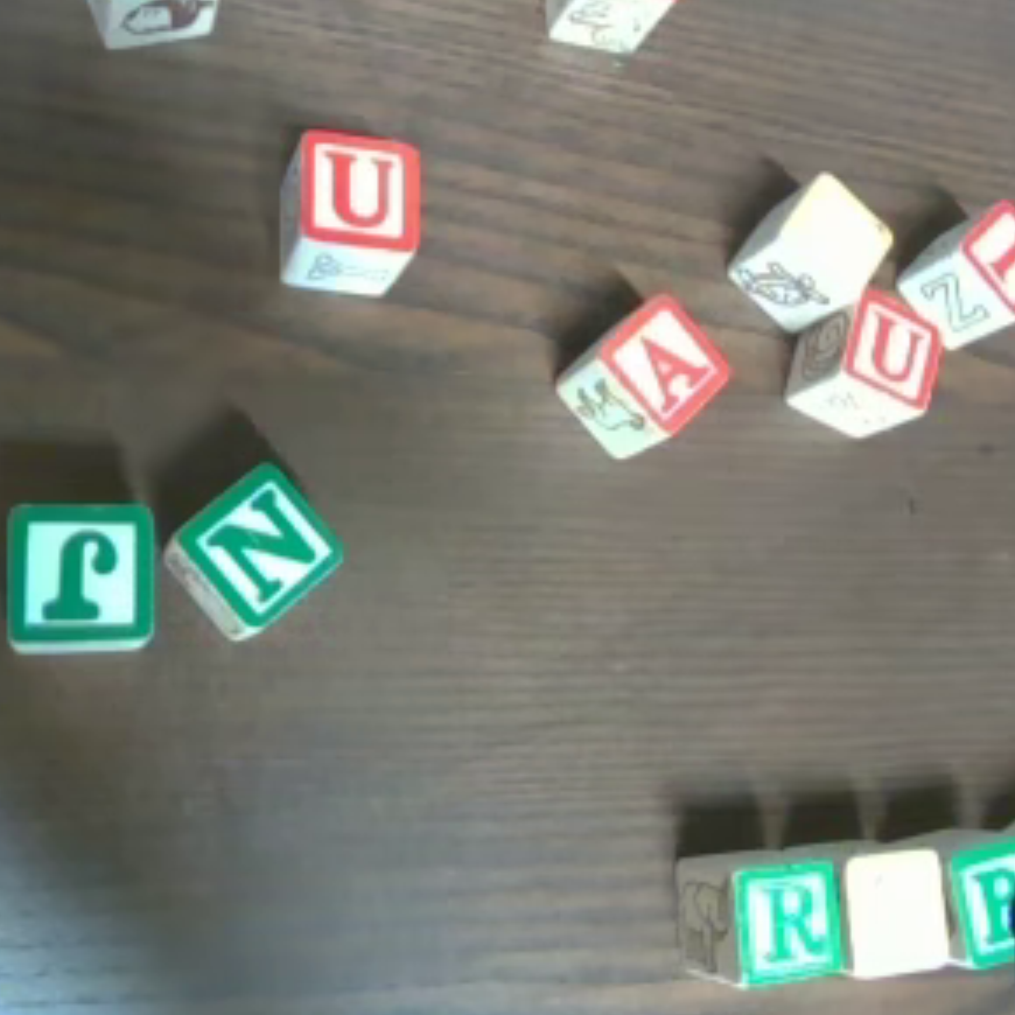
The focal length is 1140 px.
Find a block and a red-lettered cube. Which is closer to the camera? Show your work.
Block: pixel (810, 260), depth ≈ 33.1 cm
Red-lettered cube: pixel (351, 201), depth ≈ 28.6 cm
Comparison: 28.6 < 33.1
Answer: red-lettered cube
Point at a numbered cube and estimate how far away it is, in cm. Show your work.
Pixel: (78, 568)
Edge pixels: (8, 579), (152, 579)
Span in pixels = 152 - 8 = 144 px
Actual span ≈ 3.0 cm
Depth = focal length · actual span / span in pixels = 1140 · 3.0 / 144 = 23.8 cm
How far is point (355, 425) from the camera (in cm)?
30.7
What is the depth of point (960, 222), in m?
0.39
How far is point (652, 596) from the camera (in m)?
0.33
